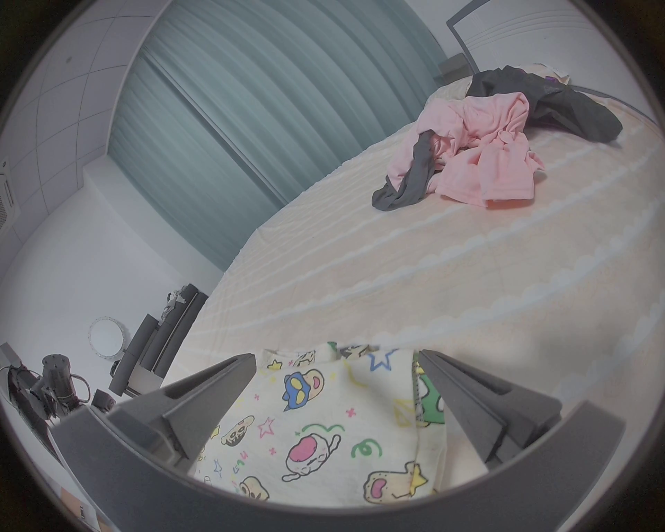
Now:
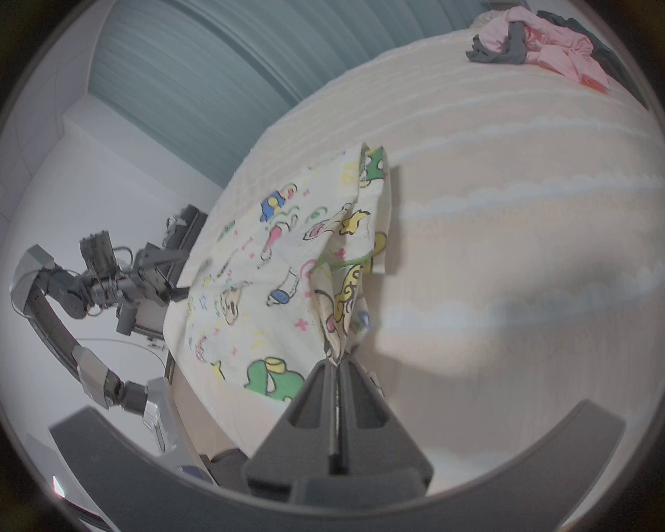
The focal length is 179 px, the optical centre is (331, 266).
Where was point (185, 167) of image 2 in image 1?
[189, 248]
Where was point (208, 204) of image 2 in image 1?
[207, 286]
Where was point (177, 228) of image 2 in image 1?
[177, 304]
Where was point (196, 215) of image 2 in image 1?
[196, 294]
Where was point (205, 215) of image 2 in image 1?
[203, 296]
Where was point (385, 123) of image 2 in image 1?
[281, 308]
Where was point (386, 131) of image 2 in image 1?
[277, 320]
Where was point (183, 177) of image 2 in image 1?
[186, 258]
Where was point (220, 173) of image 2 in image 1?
[220, 257]
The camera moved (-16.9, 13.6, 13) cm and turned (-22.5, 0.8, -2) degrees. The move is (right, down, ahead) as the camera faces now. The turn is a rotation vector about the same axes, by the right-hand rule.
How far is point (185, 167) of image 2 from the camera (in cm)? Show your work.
Match in image 1: (189, 248)
Lens distortion: too large to triangulate
Depth ≈ 164.4 cm
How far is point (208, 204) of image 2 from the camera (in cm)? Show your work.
Match in image 1: (207, 286)
Lens distortion: too large to triangulate
Depth ≈ 193.3 cm
